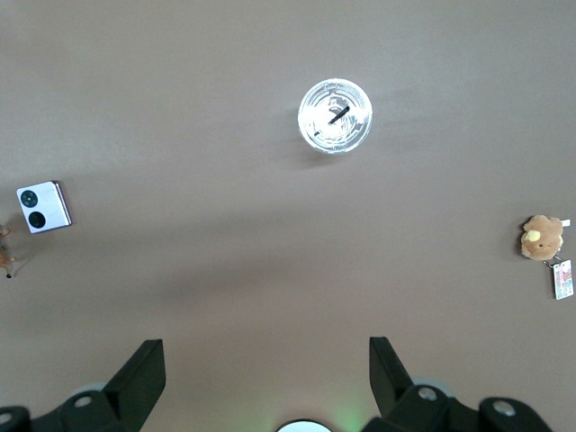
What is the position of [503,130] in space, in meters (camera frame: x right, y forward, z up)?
(0.361, 0.584, 0.146)

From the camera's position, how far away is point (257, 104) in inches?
23.52

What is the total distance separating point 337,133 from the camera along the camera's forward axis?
0.476 meters

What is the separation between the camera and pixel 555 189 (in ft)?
1.958

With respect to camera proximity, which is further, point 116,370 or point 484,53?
point 116,370

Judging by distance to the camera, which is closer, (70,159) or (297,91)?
(297,91)

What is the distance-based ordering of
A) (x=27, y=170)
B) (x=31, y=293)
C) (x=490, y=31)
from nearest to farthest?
1. (x=490, y=31)
2. (x=27, y=170)
3. (x=31, y=293)

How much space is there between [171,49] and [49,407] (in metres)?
0.770

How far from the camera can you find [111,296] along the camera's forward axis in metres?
0.679

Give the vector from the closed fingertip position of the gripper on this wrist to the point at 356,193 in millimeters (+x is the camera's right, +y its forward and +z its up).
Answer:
(128, 453, 103)

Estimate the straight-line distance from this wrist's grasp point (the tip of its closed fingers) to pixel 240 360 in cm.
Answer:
57.9

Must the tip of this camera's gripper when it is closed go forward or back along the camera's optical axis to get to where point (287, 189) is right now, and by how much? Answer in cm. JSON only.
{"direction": "forward", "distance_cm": 45.9}

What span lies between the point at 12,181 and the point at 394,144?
0.703m

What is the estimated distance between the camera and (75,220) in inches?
25.67

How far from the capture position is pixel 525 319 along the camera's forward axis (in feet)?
2.113

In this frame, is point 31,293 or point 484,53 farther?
point 31,293

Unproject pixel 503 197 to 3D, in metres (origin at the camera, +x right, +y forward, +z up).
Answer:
(0.373, 0.605, 0.035)

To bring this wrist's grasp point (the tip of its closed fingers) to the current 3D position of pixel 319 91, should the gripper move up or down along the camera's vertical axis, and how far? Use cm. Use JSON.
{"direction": "up", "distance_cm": 22.7}

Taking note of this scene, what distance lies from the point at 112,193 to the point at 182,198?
13.1 cm

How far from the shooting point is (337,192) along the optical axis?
0.619 metres

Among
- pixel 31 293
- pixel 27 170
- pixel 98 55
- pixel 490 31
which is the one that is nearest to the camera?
pixel 490 31

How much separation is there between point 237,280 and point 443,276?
38.2cm

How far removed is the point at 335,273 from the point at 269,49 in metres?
0.407

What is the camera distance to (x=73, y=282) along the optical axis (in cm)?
67.7

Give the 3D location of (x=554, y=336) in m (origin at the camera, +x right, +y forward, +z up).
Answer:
(0.496, 0.647, -0.223)

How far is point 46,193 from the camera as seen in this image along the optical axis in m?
0.621

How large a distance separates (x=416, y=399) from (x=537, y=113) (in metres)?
0.647
